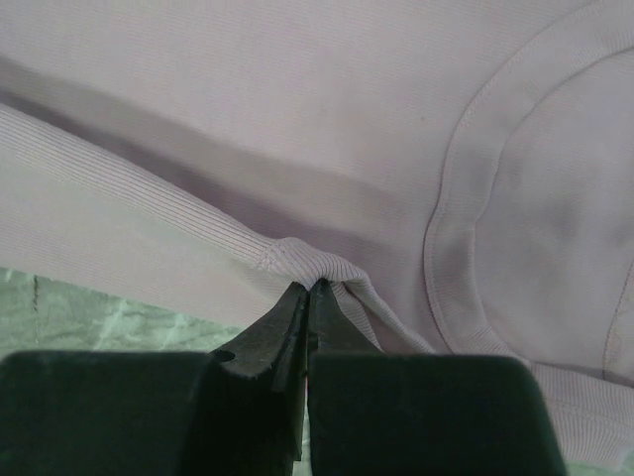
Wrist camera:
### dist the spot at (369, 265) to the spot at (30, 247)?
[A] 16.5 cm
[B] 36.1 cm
A

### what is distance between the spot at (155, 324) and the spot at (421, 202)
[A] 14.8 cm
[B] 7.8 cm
A

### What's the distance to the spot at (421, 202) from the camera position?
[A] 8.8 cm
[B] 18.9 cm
B

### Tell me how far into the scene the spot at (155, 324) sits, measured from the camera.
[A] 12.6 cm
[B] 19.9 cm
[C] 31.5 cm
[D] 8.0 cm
B

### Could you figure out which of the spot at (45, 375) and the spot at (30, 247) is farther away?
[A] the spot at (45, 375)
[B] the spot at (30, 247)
B

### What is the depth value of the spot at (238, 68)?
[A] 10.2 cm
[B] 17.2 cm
B

